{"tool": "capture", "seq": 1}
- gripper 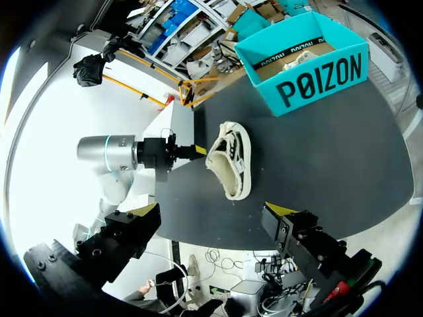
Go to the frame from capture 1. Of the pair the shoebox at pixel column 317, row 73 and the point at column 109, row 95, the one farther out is the point at column 109, row 95.
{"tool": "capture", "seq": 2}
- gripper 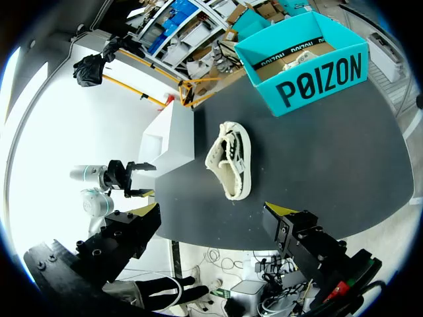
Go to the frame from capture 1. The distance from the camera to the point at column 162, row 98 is 2.166 meters.
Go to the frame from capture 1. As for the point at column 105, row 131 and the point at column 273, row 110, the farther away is the point at column 105, row 131.
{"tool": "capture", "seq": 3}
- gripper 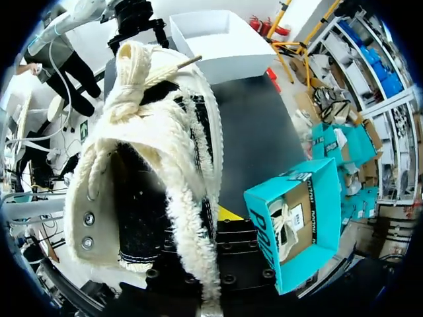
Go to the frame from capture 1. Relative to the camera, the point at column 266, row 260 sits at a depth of 0.766 meters.
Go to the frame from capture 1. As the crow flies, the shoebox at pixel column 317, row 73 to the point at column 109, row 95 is 2.256 meters.
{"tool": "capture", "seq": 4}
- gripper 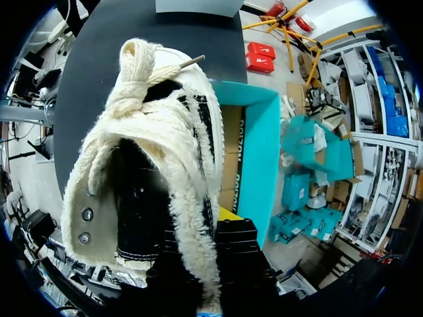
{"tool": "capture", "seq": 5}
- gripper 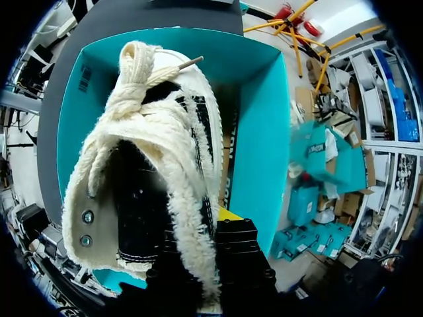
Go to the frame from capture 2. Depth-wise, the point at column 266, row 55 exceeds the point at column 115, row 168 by 0.078 meters.
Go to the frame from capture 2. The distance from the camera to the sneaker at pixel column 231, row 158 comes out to 0.379 meters.
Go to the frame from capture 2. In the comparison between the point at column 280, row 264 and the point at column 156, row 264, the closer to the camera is the point at column 280, row 264.
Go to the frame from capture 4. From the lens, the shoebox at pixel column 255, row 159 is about 0.321 meters away.
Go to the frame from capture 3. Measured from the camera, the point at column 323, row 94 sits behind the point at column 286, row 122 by 0.624 meters.
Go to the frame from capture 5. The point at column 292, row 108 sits 1.109 meters from the camera.
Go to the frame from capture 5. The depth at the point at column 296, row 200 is 1.078 meters.
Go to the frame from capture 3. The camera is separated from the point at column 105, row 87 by 0.418 meters.
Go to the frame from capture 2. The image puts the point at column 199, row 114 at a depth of 0.702 meters.
